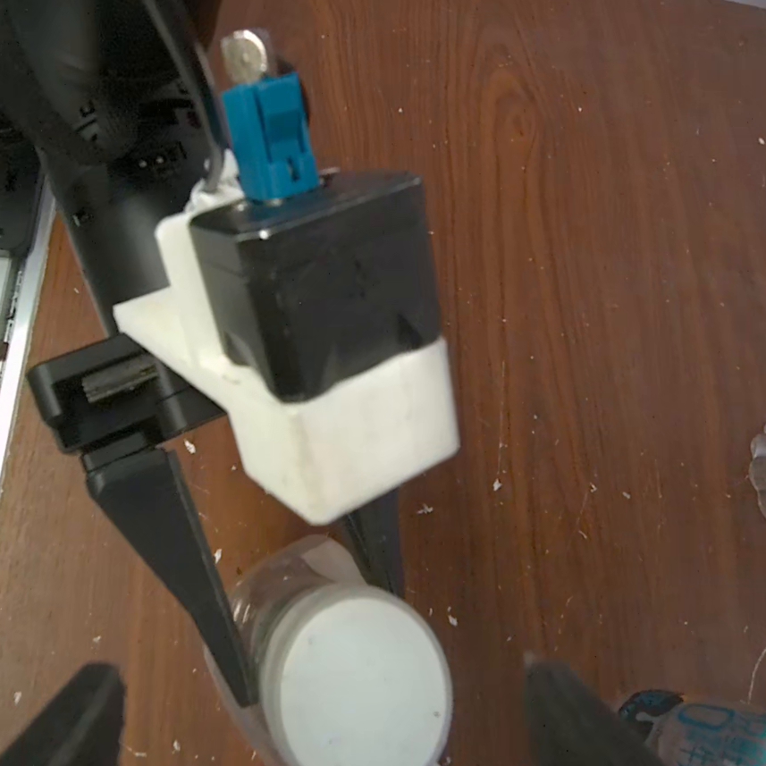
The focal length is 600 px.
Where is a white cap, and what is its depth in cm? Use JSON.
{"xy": [356, 670], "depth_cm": 14.5}
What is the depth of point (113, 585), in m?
0.318
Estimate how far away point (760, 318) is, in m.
0.482
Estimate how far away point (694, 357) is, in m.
0.454
